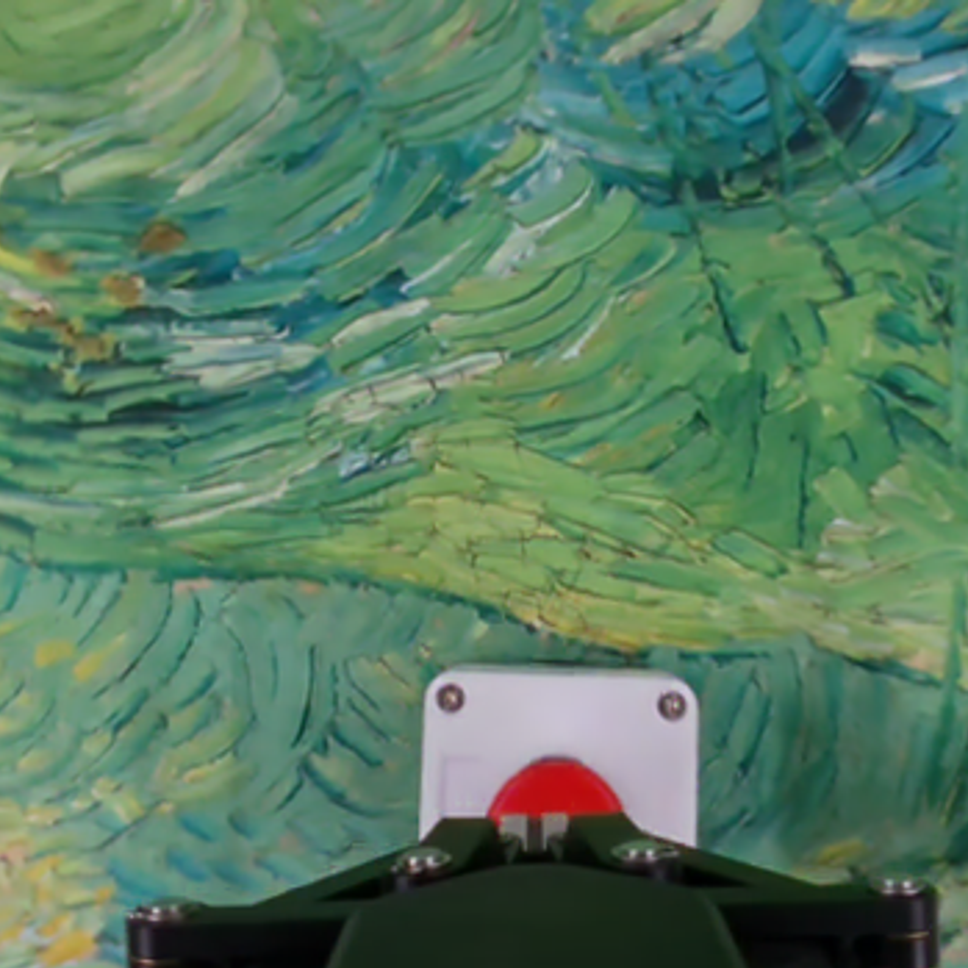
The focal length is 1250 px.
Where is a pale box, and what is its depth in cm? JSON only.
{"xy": [558, 728], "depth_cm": 32.5}
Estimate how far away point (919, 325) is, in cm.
39.6
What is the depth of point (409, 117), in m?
0.404
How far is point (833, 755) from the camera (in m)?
0.389
